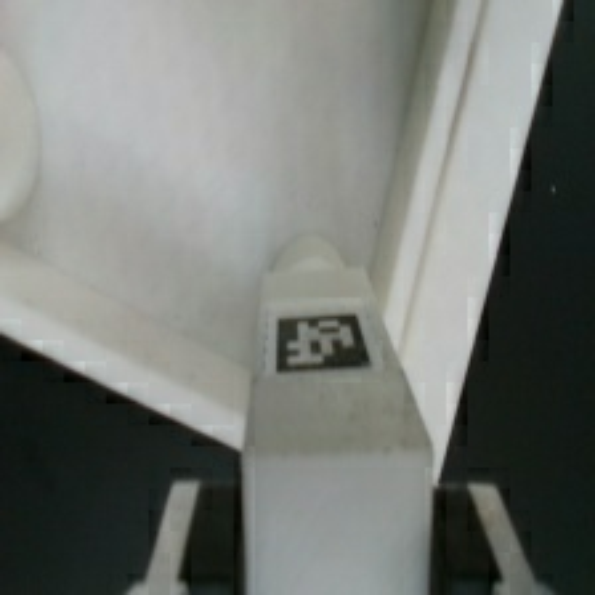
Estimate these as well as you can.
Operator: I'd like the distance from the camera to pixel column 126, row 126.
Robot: 5.8 inches
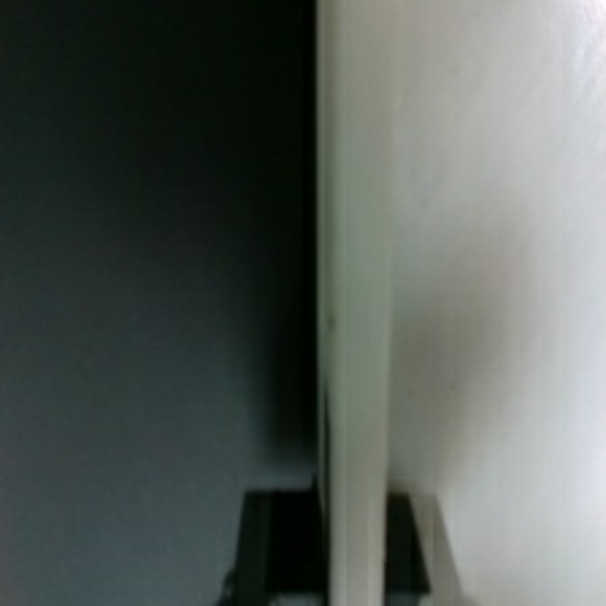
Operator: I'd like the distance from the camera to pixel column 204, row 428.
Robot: 3.5 inches
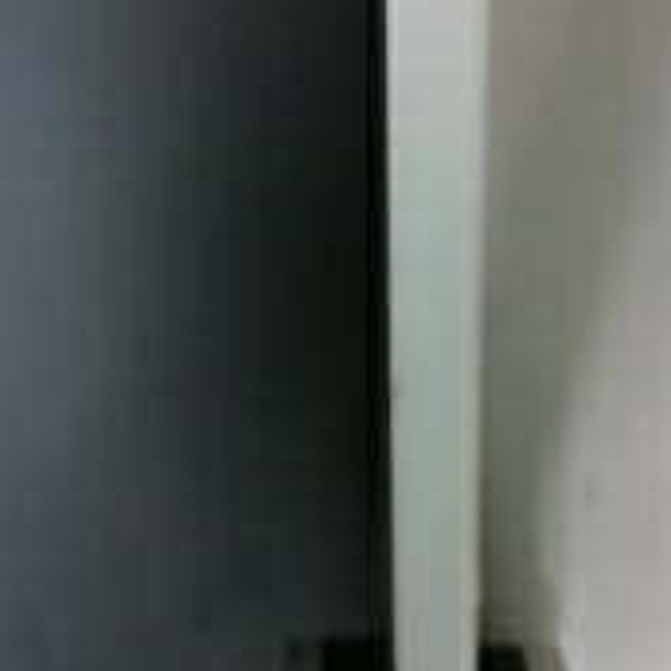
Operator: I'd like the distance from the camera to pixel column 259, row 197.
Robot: 3.7 inches
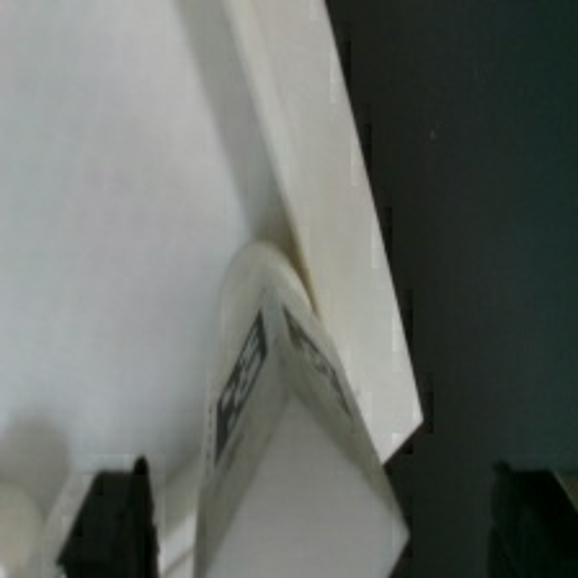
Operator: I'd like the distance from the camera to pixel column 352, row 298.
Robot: 5.8 inches
